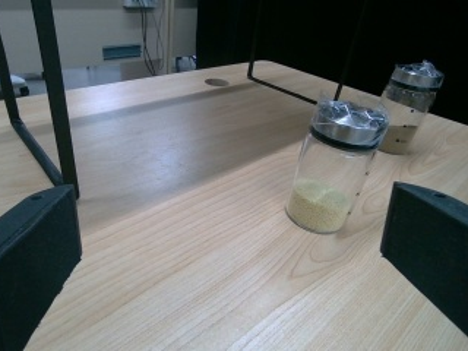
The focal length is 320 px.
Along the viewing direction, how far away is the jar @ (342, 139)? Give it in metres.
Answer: About 0.280m from the camera.
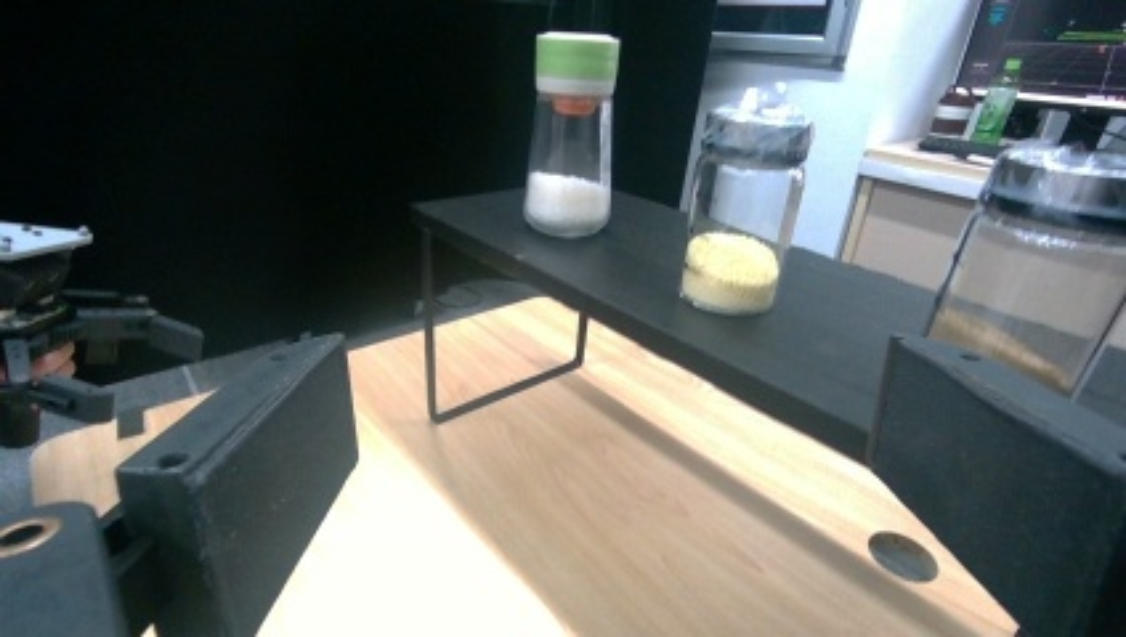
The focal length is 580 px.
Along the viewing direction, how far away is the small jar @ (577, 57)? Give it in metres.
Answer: About 0.371m from the camera.
